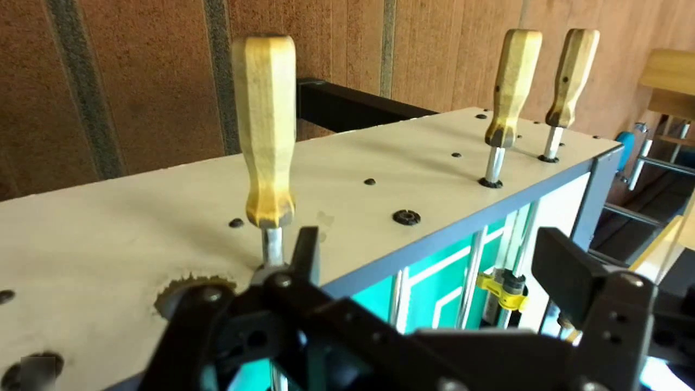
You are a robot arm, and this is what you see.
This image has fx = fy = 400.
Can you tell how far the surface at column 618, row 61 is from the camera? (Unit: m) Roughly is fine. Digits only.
2.90
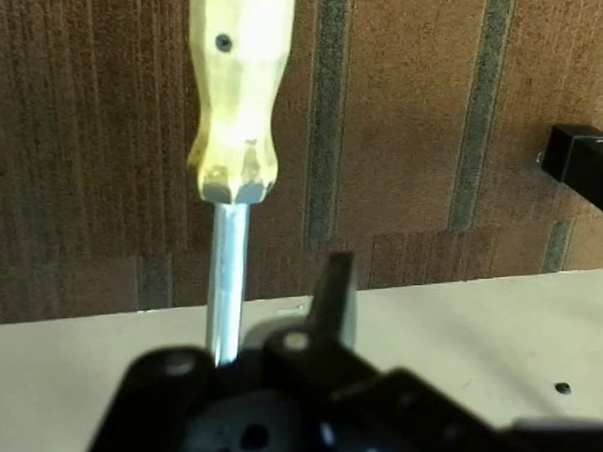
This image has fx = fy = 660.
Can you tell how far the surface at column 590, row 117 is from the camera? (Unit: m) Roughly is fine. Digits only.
1.33
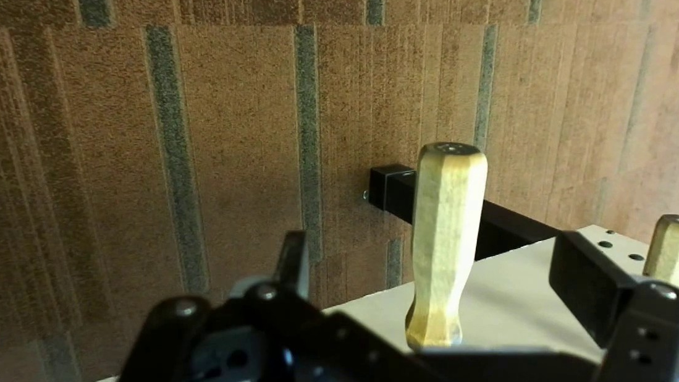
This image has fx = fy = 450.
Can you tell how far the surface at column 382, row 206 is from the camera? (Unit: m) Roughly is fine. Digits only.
1.19
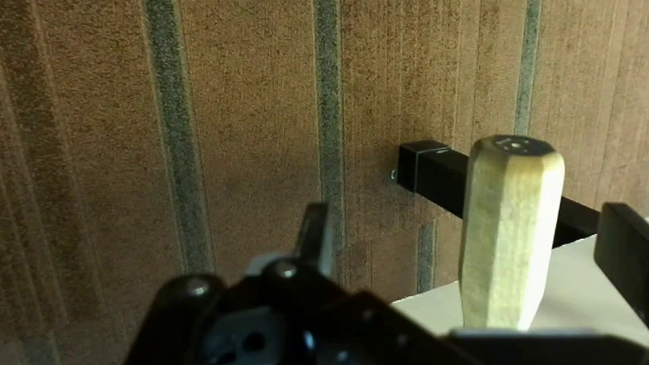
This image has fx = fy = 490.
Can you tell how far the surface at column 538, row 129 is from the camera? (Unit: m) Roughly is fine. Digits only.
1.41
